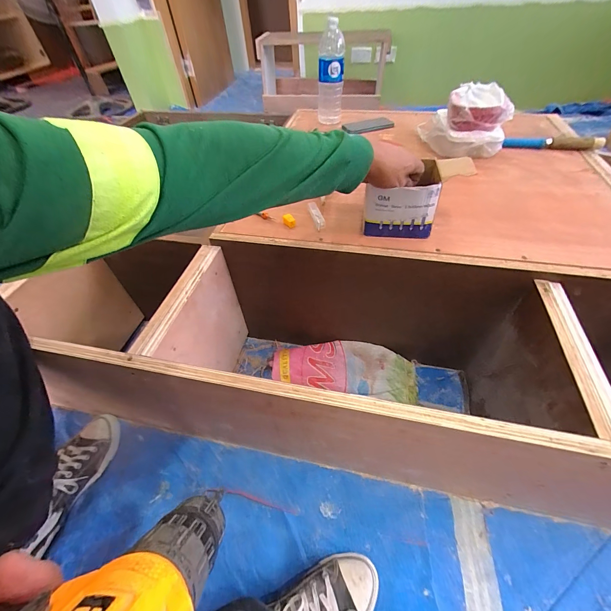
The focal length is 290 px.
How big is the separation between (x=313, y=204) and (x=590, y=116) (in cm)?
197.4

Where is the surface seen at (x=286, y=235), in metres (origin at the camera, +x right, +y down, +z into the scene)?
(-0.037, -0.138, 0.571)

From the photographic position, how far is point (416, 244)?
0.531 metres

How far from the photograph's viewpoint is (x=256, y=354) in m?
0.789

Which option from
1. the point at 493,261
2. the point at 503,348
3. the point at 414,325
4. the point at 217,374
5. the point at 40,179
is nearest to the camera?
the point at 40,179

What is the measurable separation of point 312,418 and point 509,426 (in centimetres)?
24.2

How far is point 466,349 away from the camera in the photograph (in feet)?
2.103

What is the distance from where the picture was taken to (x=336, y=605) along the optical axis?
448 millimetres

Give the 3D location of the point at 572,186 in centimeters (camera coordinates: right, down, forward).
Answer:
(58.6, -26.2, 63.9)

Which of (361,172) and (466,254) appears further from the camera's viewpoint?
(466,254)

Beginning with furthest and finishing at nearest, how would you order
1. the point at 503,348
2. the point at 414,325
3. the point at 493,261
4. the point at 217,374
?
1. the point at 414,325
2. the point at 503,348
3. the point at 493,261
4. the point at 217,374

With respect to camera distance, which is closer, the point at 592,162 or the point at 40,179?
the point at 40,179

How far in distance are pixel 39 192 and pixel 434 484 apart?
0.693 metres

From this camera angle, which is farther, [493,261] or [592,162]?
[592,162]

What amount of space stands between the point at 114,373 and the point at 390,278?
0.498 m

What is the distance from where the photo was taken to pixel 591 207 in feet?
1.883

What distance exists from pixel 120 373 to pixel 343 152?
44.5cm

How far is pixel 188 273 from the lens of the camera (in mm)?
535

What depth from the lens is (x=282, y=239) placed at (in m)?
0.566

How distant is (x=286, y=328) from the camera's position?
2.509 feet

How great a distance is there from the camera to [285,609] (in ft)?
1.399

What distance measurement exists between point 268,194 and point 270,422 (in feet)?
1.138

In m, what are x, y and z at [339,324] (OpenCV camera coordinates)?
(0.082, 0.046, 0.708)
